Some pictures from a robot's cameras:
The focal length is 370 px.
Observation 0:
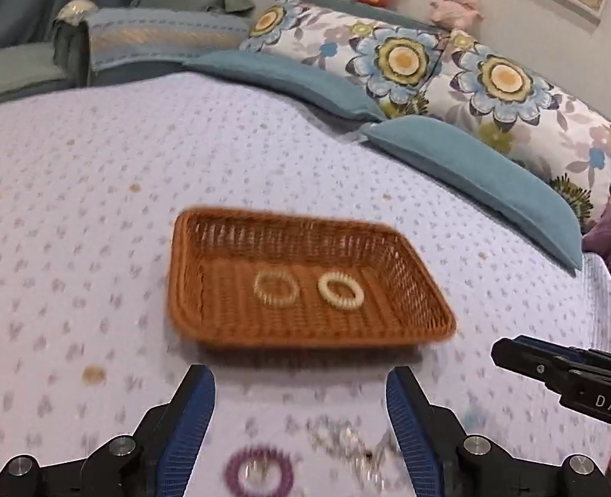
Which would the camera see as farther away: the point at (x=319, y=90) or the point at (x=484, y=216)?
Farther: the point at (x=319, y=90)
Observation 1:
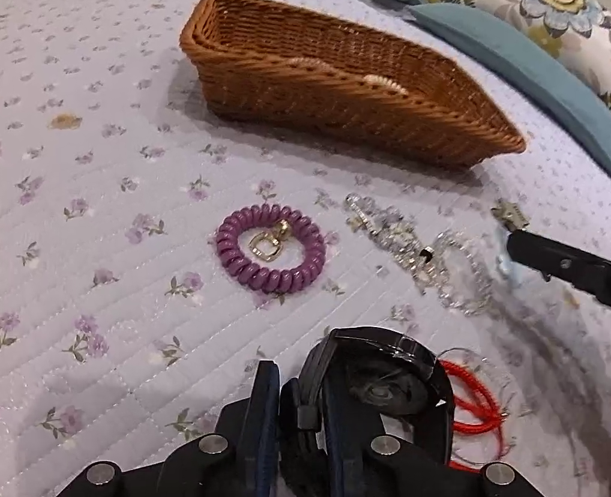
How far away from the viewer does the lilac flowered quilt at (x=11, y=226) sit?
Maybe 13.5 cm.
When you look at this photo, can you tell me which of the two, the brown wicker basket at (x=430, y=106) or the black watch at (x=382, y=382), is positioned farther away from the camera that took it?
Looks like the brown wicker basket.
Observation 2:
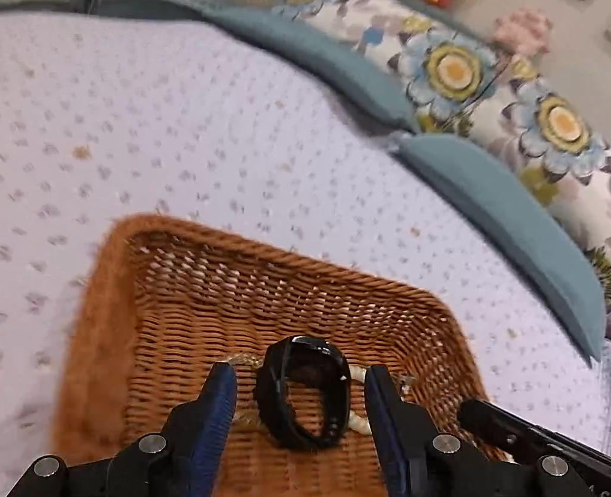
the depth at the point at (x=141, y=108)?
Roughly 43.2 cm.
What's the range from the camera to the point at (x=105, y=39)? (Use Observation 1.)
Maybe 29.4 cm.
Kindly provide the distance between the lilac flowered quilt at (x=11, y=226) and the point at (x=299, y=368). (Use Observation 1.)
15.0 cm or so.
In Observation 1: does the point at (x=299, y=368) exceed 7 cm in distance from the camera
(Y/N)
Y
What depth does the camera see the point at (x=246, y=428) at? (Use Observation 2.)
Maybe 19.9 cm.
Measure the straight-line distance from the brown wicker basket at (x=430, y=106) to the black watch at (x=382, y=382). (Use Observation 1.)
I get 19.8 cm.
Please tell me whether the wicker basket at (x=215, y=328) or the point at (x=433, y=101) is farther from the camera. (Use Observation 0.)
The point at (x=433, y=101) is deeper.
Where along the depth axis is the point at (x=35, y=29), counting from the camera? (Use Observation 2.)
I'd say 47.4 cm.
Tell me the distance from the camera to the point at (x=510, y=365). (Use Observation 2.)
Depth: 45.6 cm.
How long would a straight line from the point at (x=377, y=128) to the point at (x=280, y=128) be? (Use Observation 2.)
Just about 27.3 cm.
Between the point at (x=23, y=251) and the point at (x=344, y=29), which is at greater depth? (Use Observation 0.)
The point at (x=344, y=29) is farther.
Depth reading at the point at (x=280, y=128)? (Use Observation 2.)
About 61.9 cm from the camera.
